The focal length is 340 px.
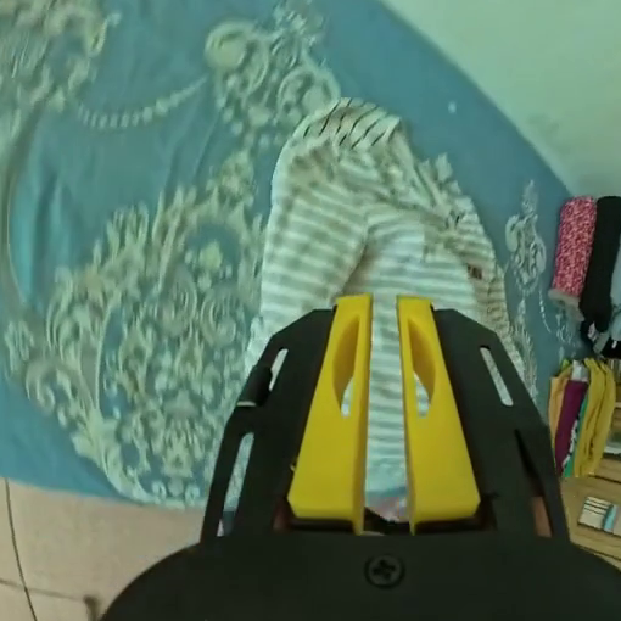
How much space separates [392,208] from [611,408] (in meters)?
1.13

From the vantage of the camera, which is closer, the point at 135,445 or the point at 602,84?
the point at 135,445

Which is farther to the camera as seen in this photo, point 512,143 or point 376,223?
point 512,143

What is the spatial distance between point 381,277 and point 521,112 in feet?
2.46

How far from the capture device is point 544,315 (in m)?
0.94

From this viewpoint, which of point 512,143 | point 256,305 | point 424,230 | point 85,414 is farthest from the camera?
point 512,143

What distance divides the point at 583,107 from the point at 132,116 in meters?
1.10

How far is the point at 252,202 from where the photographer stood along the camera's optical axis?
0.52 metres

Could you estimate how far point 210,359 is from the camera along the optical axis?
49.4 centimetres

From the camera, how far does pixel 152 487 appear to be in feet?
1.47

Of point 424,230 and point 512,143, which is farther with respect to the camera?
point 512,143

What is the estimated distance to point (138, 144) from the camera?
43.7cm

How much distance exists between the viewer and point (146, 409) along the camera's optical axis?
0.45 metres

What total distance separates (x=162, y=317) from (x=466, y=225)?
65.4 cm

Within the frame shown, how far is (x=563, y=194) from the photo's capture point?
1013 mm

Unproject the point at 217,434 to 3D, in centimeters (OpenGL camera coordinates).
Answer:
(-14.2, -17.8, -48.5)

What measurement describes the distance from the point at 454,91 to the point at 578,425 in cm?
115.4

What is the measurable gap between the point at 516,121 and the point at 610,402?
1054 mm

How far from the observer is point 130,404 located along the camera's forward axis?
43.9 cm

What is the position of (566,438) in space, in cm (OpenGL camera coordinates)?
(88.9, -46.9, -93.6)

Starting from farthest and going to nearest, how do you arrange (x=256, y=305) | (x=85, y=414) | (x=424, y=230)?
(x=424, y=230), (x=256, y=305), (x=85, y=414)

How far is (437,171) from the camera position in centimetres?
68.2

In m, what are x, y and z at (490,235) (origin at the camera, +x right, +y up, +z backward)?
(0.455, 0.197, -0.787)
